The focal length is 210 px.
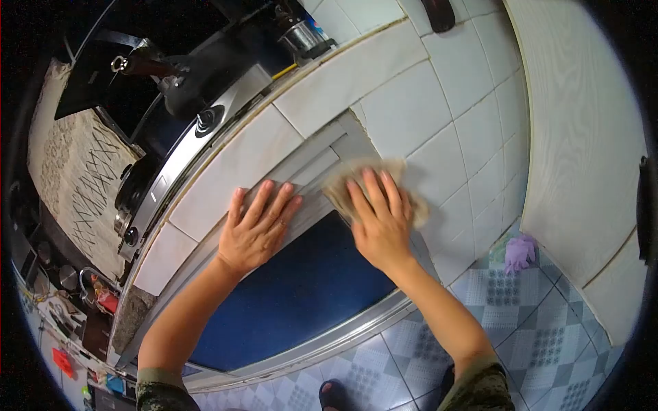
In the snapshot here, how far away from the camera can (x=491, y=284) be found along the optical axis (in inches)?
22.15

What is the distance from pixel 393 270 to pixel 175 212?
34.5 cm

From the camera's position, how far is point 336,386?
24.11 inches

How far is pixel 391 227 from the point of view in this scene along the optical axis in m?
0.310

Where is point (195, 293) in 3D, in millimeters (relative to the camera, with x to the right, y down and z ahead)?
(-189, 113, 231)

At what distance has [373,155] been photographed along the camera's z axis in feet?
0.966

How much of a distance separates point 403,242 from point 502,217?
0.530 metres

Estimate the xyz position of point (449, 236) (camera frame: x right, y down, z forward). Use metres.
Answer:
(0.299, 0.063, 0.481)

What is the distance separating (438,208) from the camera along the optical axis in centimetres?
39.9

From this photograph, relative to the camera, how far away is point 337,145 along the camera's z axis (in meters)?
0.280

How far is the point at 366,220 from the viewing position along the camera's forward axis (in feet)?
1.031

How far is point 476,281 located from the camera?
1.976 ft

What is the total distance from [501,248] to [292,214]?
0.753 m

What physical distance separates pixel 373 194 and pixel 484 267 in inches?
24.62

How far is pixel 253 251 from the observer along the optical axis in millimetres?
292

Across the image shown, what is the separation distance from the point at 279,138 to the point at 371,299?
55.0 centimetres

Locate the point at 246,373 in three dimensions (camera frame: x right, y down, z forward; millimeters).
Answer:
(-421, 793, 738)

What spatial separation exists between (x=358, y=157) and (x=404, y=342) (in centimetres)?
67.3
